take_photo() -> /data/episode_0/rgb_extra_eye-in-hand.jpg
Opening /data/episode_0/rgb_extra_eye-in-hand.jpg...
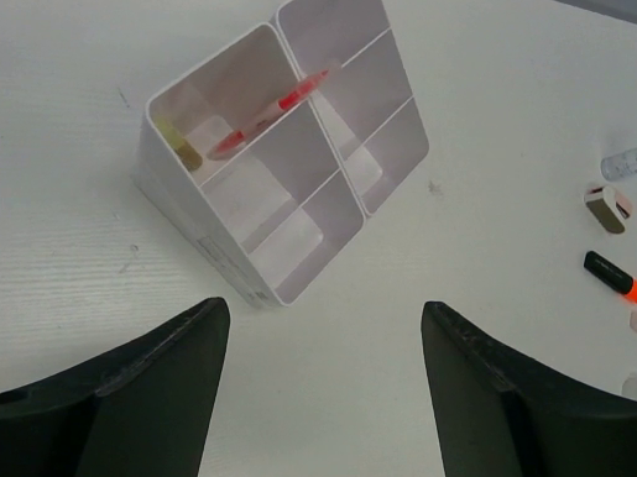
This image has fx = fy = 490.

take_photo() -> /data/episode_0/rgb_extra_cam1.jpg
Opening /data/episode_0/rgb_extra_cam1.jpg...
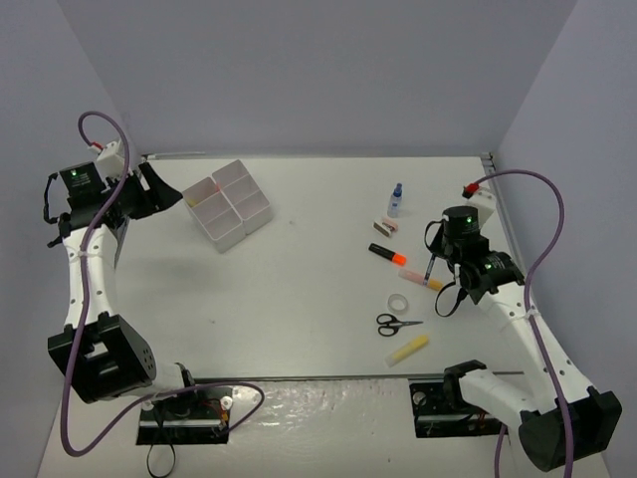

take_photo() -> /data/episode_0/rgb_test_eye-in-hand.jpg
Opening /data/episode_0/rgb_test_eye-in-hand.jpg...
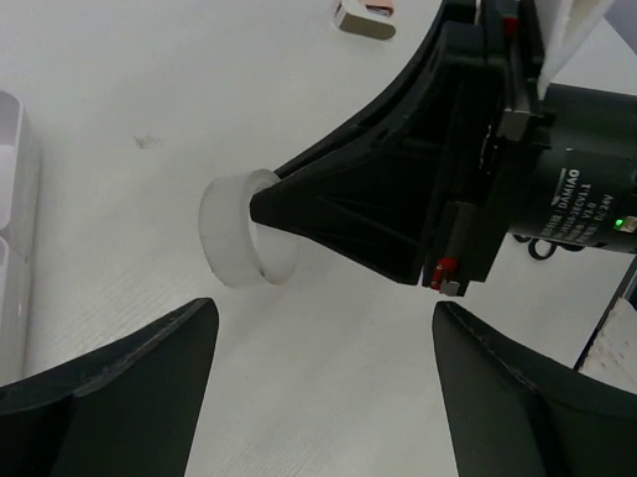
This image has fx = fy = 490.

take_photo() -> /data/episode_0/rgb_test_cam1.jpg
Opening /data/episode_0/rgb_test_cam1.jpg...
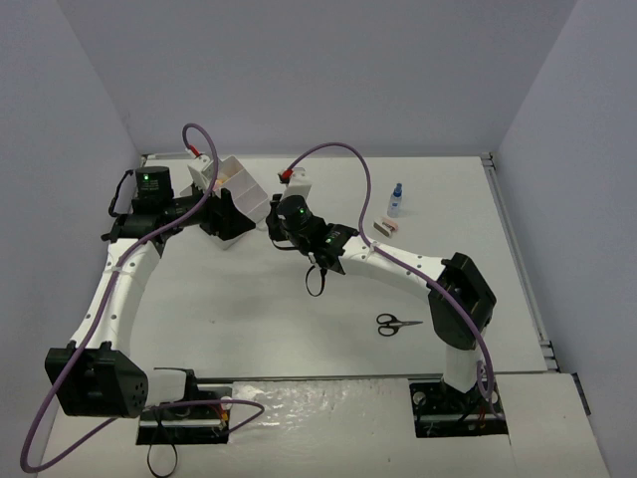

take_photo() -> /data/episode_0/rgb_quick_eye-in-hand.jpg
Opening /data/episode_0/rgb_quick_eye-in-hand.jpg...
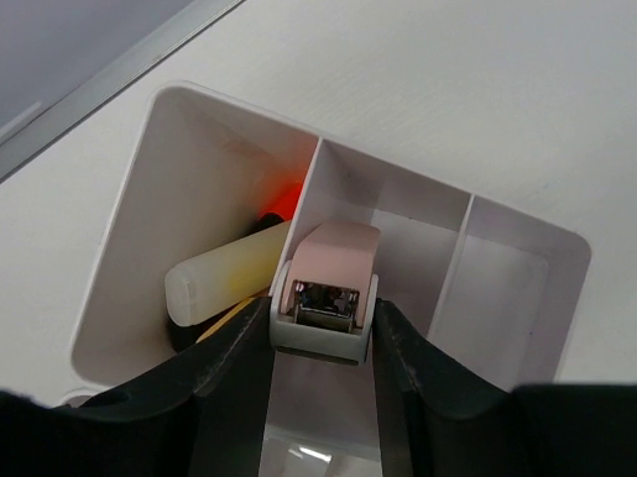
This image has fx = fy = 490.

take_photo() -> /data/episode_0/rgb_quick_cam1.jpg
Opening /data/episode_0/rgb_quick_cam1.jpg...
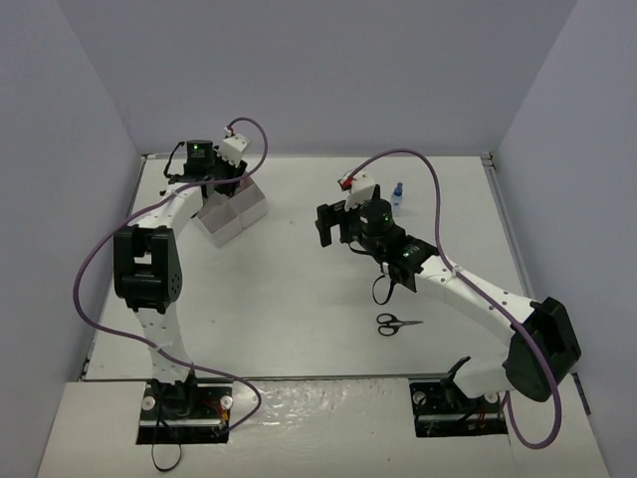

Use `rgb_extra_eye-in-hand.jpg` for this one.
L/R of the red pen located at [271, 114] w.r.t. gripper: left
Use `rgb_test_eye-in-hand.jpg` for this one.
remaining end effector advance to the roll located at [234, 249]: 4.4 cm
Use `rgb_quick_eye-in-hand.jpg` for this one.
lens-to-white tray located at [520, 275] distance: 24.2 cm
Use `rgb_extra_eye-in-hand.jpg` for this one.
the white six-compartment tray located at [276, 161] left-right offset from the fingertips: left: 4.9 cm
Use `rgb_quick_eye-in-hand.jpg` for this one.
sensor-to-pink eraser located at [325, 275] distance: 13.9 cm
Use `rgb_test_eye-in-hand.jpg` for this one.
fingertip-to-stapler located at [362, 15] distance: 42.2 cm
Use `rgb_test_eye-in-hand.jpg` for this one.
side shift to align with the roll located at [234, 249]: left: 3.8 cm
